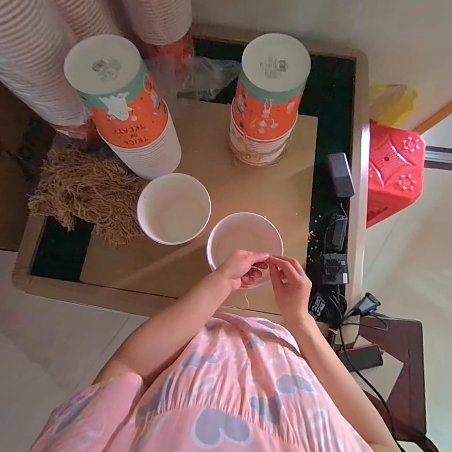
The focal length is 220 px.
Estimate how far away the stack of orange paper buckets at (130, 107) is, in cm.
51.3
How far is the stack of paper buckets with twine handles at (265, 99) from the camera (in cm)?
53.9
